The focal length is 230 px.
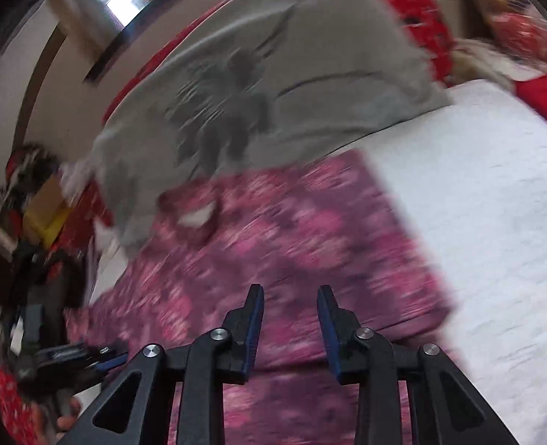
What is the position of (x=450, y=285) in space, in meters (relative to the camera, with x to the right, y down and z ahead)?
(0.121, 0.042, 0.118)

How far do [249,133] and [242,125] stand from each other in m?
0.01

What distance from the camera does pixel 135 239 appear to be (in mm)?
367

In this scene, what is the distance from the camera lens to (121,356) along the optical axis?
209 millimetres

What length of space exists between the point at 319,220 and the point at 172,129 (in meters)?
0.24

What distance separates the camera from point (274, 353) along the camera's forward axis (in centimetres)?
14.7

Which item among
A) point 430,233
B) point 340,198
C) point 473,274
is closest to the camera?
point 473,274

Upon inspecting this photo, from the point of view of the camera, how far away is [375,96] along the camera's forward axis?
8.61 inches

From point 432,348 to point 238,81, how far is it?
0.30 metres

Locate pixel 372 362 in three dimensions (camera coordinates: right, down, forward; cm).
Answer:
(3.1, 4.4, 5.8)

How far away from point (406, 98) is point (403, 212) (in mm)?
158

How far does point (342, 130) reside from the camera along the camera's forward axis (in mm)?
249

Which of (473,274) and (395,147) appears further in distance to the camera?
(395,147)

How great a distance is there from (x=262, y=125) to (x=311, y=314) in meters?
0.21

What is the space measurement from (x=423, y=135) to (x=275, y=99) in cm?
18.0

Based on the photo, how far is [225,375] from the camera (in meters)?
0.06

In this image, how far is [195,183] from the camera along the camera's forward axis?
30.6 cm

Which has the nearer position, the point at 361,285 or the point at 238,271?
the point at 361,285

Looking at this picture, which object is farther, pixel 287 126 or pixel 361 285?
pixel 287 126

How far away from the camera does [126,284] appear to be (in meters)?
0.33

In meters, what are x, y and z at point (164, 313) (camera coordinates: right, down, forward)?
(-0.132, 0.107, 0.235)

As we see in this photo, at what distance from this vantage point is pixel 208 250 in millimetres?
254

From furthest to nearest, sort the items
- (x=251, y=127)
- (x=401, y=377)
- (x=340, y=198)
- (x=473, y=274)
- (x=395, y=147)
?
(x=251, y=127) > (x=395, y=147) > (x=340, y=198) > (x=473, y=274) > (x=401, y=377)
